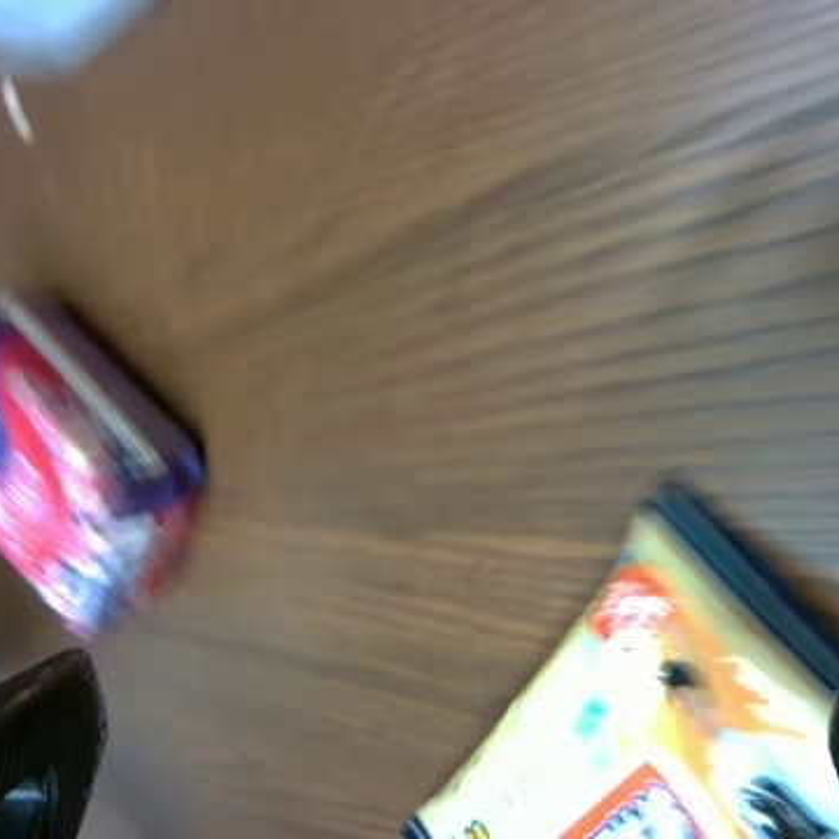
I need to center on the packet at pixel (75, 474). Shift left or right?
left
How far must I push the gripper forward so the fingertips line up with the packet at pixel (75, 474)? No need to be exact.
8 inches
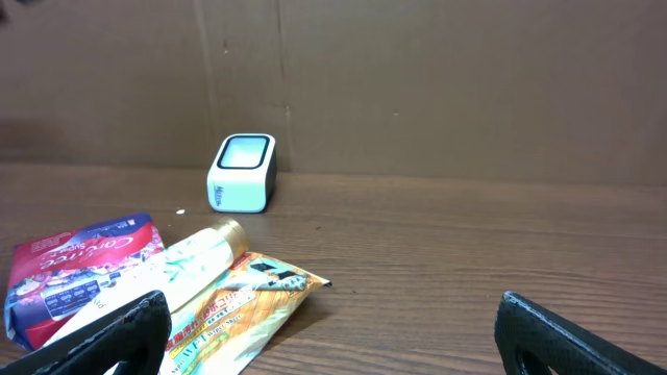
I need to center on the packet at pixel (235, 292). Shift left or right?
left
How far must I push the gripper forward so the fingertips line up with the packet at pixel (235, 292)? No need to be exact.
6 inches
